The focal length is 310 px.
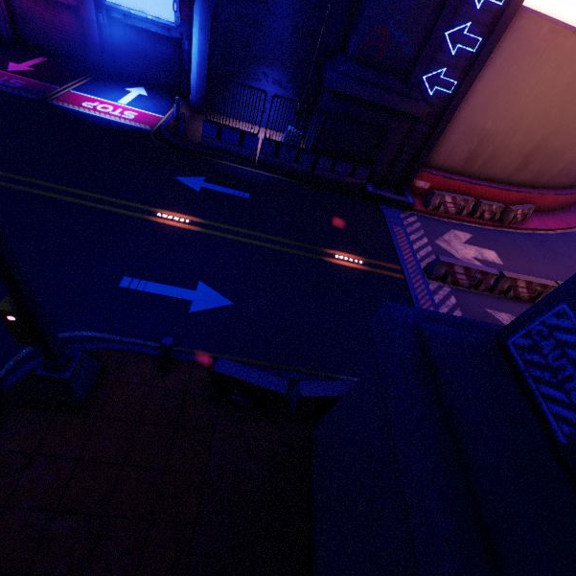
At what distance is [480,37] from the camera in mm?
11535

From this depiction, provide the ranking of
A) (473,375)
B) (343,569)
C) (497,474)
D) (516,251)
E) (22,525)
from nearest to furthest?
(497,474), (473,375), (343,569), (22,525), (516,251)

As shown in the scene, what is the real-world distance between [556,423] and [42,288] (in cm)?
926

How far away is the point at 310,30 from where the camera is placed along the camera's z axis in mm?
13744

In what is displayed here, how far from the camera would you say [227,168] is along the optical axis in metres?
13.2

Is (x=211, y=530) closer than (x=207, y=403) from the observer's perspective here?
Yes

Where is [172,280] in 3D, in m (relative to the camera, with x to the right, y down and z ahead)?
(-3.18, -0.22, 8.36)

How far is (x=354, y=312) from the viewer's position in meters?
9.43

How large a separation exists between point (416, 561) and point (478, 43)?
15.9 m

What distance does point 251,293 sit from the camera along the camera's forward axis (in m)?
8.82

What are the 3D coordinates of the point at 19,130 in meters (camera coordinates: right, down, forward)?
(-9.95, -5.83, 10.97)

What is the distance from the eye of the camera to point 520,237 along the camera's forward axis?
16.6 metres

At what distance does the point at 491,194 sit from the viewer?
55.6 ft

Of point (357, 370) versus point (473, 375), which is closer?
point (473, 375)

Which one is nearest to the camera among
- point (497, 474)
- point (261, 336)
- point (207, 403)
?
point (497, 474)

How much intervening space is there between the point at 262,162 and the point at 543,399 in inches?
533

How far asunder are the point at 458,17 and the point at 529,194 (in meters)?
11.0

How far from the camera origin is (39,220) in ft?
27.7

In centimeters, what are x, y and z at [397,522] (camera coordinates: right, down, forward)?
(113, 244, 328)

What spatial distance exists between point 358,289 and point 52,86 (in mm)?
16852

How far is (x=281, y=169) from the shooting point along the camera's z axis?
14.1m

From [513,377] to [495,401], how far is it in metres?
0.28
